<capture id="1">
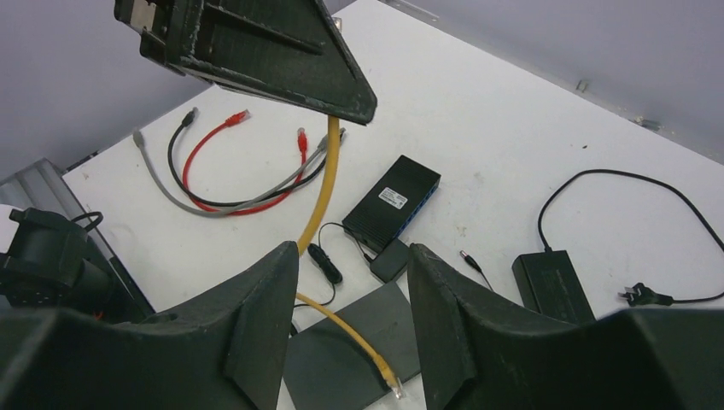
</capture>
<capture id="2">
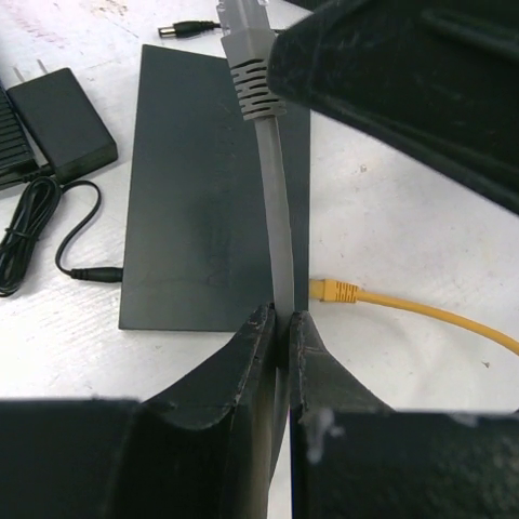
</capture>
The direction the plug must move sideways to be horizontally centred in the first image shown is left.
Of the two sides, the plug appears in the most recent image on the left.
